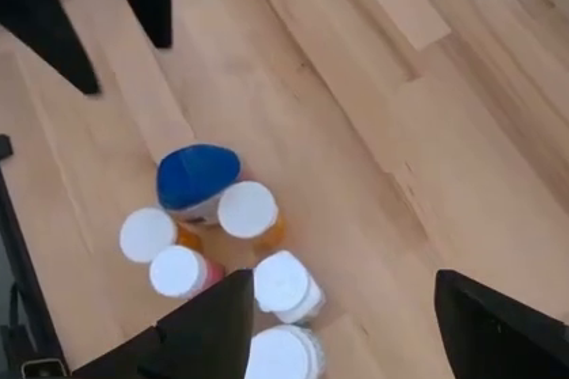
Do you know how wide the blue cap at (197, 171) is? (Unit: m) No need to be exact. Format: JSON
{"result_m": 0.04}
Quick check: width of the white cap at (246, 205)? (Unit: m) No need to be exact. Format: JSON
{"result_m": 0.05}
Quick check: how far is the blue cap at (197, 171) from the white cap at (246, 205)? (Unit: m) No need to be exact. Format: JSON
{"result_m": 0.05}
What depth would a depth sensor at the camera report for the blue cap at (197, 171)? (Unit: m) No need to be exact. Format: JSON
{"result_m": 0.34}
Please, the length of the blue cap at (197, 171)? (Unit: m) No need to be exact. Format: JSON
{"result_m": 0.07}
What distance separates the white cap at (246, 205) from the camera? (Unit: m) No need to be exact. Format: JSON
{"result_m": 0.34}
